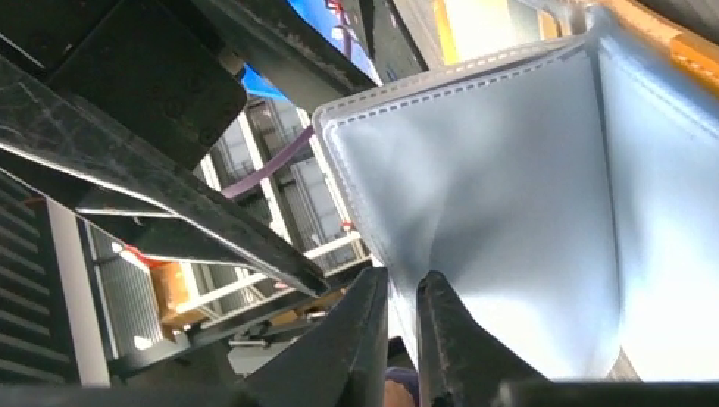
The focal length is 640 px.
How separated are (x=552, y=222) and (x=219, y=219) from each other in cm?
7.2

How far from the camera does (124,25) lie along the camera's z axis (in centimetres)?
17.8

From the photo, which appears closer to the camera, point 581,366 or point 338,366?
point 338,366

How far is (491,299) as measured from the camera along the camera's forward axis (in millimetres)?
140

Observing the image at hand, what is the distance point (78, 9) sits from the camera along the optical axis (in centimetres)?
17.0

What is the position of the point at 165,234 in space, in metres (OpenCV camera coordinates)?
(-0.054, 0.009, 0.185)

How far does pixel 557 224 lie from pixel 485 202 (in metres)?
0.02

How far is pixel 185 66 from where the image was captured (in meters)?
0.19

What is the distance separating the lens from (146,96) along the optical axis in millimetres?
188

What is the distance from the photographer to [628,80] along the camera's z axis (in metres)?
0.10

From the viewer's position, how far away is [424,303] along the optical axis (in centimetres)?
12.1

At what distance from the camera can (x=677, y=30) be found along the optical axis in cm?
9.6

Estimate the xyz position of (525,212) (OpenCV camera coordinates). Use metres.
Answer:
(0.035, 0.002, 0.130)

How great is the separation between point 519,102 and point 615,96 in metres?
0.02

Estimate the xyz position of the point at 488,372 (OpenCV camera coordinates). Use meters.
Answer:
(0.017, 0.022, 0.082)

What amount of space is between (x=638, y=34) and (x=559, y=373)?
0.09 meters

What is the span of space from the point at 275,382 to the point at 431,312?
0.04 meters

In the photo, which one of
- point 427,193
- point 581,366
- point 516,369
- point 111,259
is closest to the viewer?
point 516,369

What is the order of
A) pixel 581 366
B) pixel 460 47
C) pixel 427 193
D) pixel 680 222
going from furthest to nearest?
pixel 460 47 > pixel 581 366 > pixel 427 193 > pixel 680 222

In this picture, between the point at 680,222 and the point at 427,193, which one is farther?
the point at 427,193

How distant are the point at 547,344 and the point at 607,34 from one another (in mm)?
73

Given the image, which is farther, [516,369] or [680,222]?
[680,222]

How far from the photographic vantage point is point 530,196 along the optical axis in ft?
0.42
